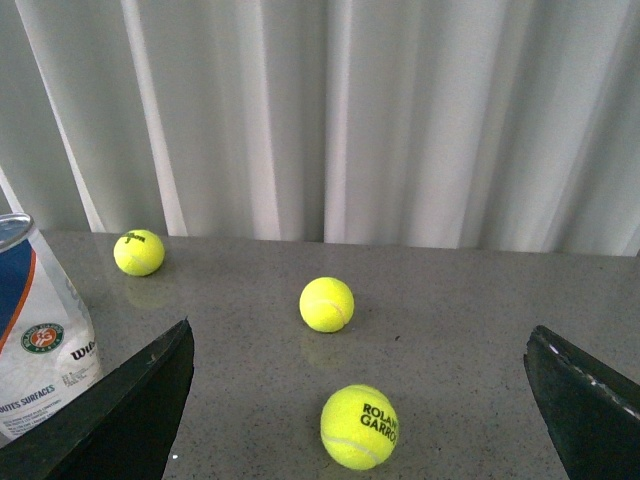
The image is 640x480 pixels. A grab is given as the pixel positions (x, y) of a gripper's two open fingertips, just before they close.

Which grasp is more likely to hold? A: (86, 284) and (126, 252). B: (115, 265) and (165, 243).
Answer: B

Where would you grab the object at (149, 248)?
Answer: [[107, 261], [171, 247]]

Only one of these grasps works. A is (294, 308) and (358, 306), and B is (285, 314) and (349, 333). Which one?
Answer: A

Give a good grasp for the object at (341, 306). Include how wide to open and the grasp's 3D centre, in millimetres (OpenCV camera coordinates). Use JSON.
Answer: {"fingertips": [[293, 304], [360, 308]], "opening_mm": 82, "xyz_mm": [8, 76, 491]}

